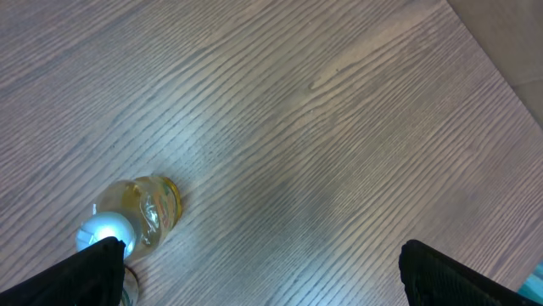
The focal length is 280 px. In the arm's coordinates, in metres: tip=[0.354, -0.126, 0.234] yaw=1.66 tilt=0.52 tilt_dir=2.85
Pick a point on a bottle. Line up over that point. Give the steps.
Bottle: at (137, 207)
Where the gripper would land: (228, 191)
Error right in the picture ~ -0.069 m
Error up in the picture ~ 0.001 m
Picture right, in the arm's axes = (cos(yaw), sin(yaw)) = (cos(1.66), sin(1.66)) = (-0.089, 0.996)
Picture up, in the arm's axes = (-sin(yaw), cos(yaw)) = (-0.996, -0.089)
Move = error right * picture right + error up * picture up = -0.069 * (-0.089, 0.996) + 0.001 * (-0.996, -0.089) = (0.005, -0.069) m
Goal = tip + move = (0.354, -0.126) + (0.005, -0.069) = (0.359, -0.195) m
Length of the move = sqrt(0.005**2 + (-0.069)**2) = 0.069 m
Lined up before the move (within 0.02 m)? 0.069 >= 0.02, so no
